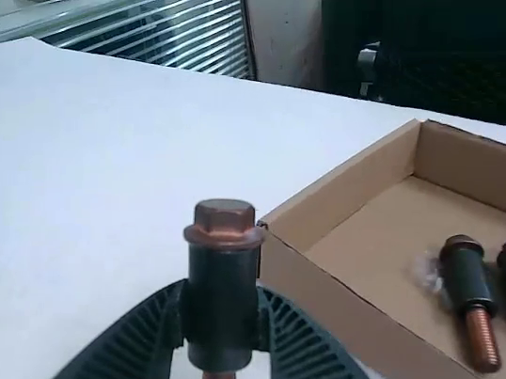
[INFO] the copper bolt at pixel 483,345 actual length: 32mm
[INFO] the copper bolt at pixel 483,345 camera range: 195mm
